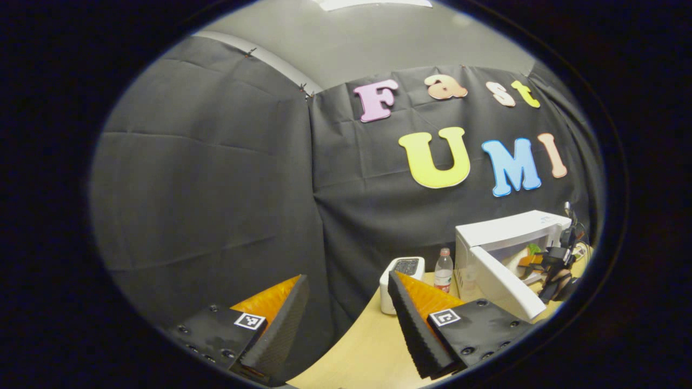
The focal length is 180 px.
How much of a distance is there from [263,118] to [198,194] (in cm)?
52.0

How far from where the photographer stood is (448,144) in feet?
2.361

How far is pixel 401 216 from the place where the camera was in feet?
2.568

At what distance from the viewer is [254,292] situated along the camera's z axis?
18.86 inches

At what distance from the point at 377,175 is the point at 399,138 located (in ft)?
0.864

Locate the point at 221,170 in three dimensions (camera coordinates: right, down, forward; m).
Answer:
(-0.442, -0.109, 0.491)

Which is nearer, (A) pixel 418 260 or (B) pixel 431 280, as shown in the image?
(A) pixel 418 260

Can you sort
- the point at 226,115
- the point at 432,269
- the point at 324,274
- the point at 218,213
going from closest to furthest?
the point at 218,213, the point at 226,115, the point at 432,269, the point at 324,274

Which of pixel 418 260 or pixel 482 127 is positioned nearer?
pixel 418 260

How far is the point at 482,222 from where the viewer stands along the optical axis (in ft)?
1.868

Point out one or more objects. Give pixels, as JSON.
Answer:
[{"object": "counter", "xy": [367, 346]}]

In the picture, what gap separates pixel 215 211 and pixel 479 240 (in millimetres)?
837

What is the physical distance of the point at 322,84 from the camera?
7.691 ft

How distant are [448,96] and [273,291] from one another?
1203 mm

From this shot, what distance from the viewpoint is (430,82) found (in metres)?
0.785

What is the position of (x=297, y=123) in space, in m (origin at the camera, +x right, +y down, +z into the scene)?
(-0.293, -0.499, 0.919)

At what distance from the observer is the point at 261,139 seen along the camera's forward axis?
0.673 meters

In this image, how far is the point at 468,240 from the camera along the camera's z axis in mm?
429
